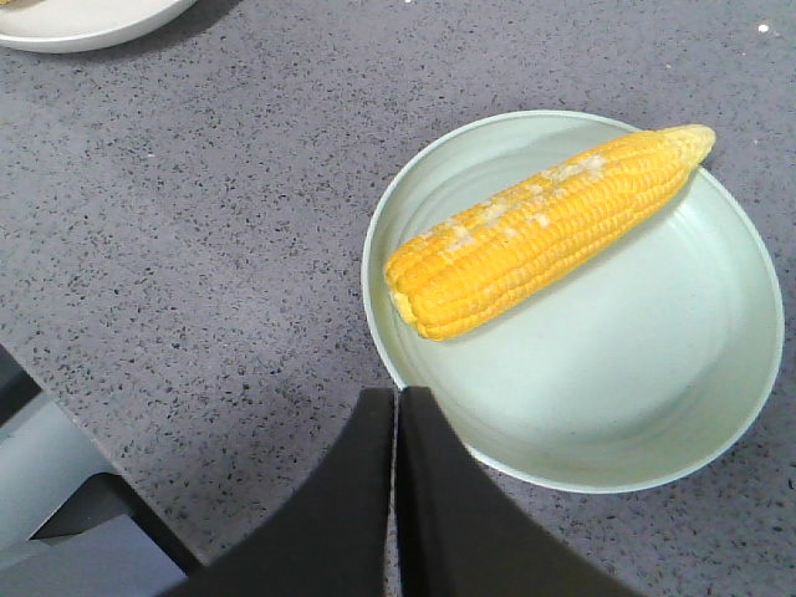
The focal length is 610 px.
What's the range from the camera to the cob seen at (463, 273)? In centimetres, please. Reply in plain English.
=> In camera coordinates, the cob seen at (463, 273) has a depth of 26.5 centimetres.
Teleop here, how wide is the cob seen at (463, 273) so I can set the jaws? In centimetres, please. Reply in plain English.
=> Edge to edge, the cob seen at (463, 273) spans 4.5 centimetres.
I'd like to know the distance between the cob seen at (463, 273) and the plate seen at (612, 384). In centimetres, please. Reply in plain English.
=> The direct distance between the cob seen at (463, 273) and the plate seen at (612, 384) works out to 9.0 centimetres.
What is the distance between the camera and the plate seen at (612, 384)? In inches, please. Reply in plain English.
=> Along the camera's viewing axis, the plate seen at (612, 384) is 11.2 inches out.
